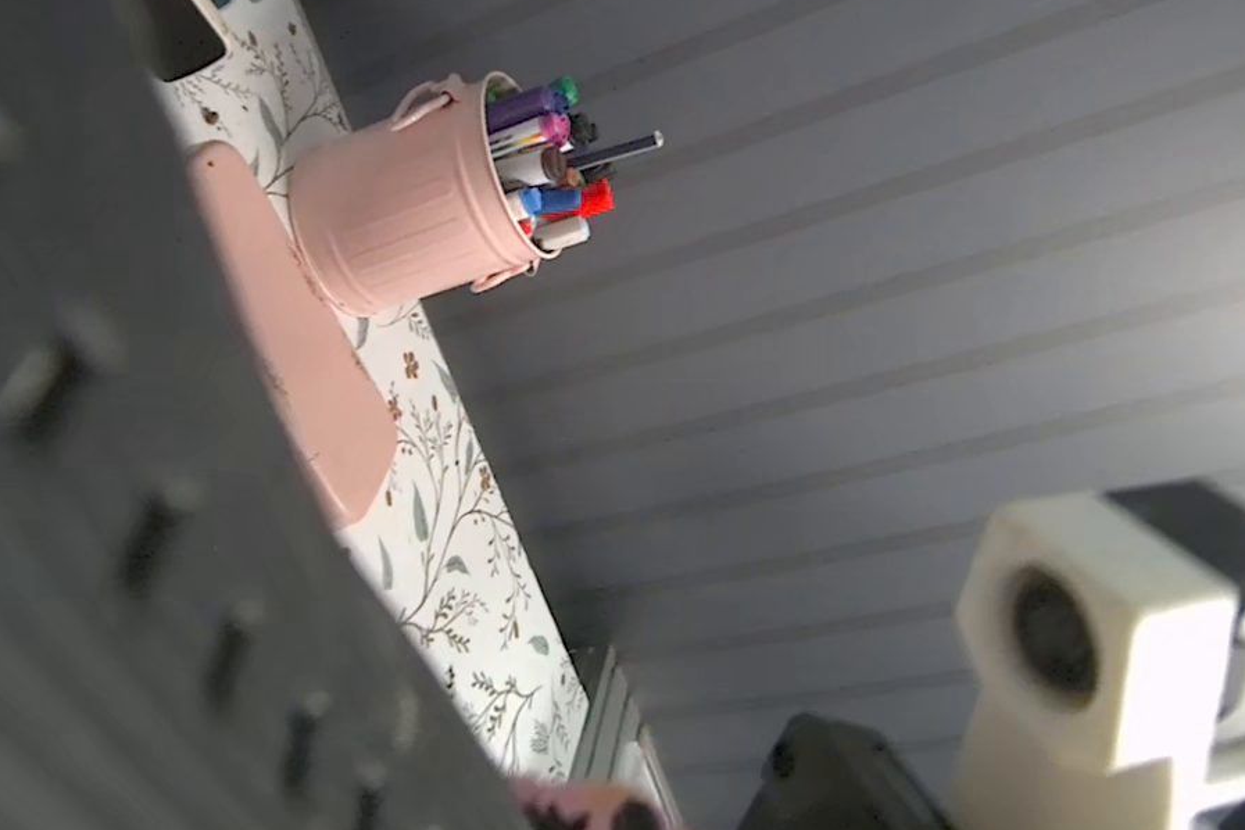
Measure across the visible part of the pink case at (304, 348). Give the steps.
Physical size ≈ 16.4 cm
Edges: (209, 144), (375, 500)
Size in the image = √((375 − 209)² + (500 − 144)²) = 393 px
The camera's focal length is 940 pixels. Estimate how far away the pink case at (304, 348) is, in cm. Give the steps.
Distance from the camera = focal length × physical size ÷ size in the image = 940 × 16.4 ÷ 393 = 39.2 cm
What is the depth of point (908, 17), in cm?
52.8
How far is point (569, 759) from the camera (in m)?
0.625
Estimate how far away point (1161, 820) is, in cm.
15.1
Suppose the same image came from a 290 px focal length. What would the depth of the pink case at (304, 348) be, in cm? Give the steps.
Distance from the camera = focal length × physical size ÷ size in the image = 290 × 16.4 ÷ 393 = 12.1 cm
